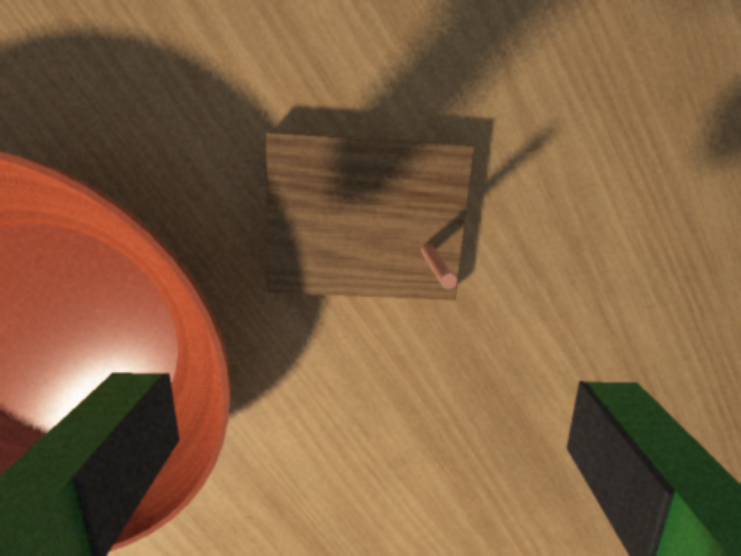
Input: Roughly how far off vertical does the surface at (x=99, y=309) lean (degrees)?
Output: 90
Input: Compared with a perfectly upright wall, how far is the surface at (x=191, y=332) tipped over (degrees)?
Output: 49
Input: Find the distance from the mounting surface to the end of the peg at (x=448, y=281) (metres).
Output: 0.04
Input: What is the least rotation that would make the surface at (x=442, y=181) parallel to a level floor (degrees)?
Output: 0
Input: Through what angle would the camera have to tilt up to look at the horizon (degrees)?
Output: 72
